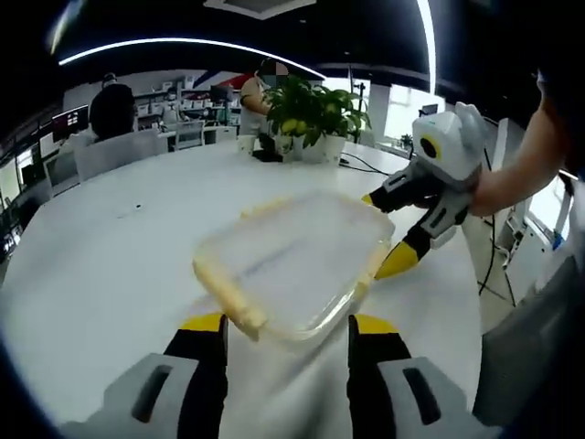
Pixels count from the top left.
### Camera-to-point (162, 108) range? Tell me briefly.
Relative to the camera, point (162, 108) sits at a depth of 3.64 metres.

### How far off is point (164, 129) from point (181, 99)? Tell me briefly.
distance from point (181, 99) to point (164, 129) is roughly 1.71 metres

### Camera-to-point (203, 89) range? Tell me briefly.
The z-distance from the camera to point (203, 89) is 4.39 metres.

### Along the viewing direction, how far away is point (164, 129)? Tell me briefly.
Point (164, 129) sits 3.18 metres from the camera.

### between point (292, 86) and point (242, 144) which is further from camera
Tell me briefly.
Of the pair point (292, 86) and point (242, 144), the one farther out is point (242, 144).

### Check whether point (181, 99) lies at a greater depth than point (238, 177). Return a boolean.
True

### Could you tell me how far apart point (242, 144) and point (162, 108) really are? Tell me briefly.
A string stretched from point (242, 144) to point (162, 108) would measure 5.27 metres.

